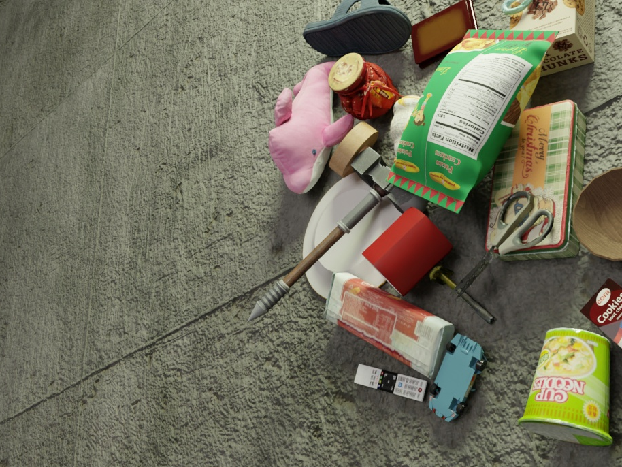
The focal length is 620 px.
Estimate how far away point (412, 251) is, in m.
0.839
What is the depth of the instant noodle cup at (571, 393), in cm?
68.0
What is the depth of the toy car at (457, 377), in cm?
79.8
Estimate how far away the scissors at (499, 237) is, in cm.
78.6
